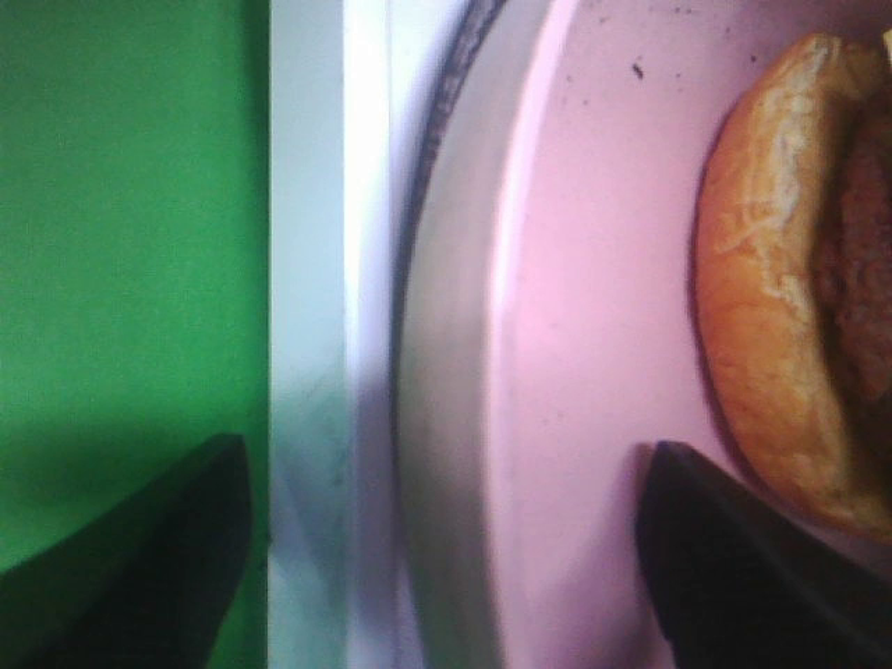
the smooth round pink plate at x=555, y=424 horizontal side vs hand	Right
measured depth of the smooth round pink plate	11.5 centimeters
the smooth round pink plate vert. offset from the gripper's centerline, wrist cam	1.3 centimeters up
